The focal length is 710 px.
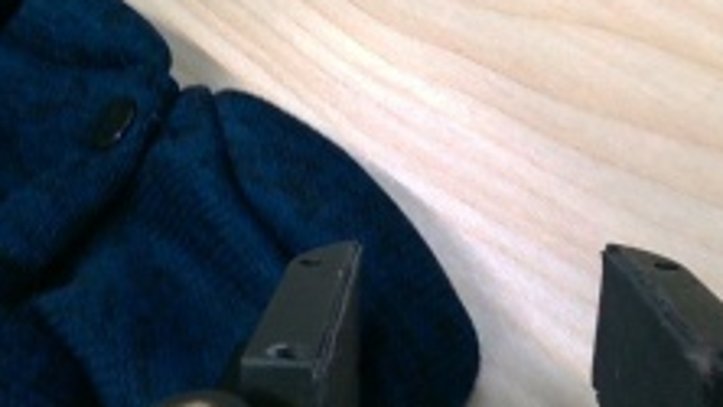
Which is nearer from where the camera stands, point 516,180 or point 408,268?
point 408,268

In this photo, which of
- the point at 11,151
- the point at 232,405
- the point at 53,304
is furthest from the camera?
the point at 11,151

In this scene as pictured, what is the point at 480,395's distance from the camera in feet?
0.41

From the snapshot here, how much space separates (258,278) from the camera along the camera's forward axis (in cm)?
11.2

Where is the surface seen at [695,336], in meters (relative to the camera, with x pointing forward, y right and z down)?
(0.070, 0.034, 0.014)

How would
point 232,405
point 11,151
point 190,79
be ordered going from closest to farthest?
point 232,405 < point 11,151 < point 190,79

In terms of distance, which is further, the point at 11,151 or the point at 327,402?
the point at 11,151

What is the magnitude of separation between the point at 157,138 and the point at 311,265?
0.203 ft

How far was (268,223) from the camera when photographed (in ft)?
0.40

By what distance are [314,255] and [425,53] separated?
8.3 centimetres

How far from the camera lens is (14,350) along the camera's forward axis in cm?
9.9

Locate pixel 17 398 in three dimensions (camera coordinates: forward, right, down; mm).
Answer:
(96, -46, 26)

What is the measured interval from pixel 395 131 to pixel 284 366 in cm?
9.4

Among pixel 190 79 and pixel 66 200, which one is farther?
pixel 190 79

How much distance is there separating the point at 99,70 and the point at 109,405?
85 mm

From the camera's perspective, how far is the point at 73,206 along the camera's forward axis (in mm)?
127

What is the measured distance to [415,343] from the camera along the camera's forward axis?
0.10 metres

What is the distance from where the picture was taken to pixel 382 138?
15.5 cm

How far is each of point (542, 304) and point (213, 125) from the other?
0.07m

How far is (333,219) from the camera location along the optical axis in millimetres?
118

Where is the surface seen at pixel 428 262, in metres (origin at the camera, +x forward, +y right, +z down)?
(0.112, 0.011, 0.009)

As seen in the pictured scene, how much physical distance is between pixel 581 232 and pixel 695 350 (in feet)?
0.23

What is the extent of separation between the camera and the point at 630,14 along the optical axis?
0.16 m
